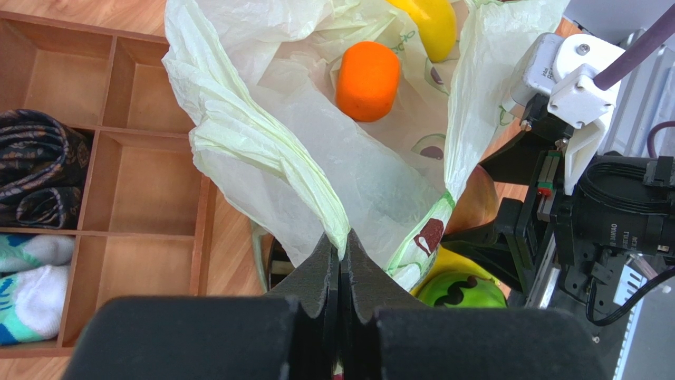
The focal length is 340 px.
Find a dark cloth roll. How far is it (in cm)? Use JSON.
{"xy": [45, 152], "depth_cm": 25.5}
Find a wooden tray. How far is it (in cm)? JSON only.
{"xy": [83, 73], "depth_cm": 31.7}
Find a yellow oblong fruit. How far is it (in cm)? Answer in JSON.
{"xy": [439, 35], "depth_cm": 35.6}
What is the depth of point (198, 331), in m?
0.032
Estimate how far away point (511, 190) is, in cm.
40.5
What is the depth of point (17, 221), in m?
0.248
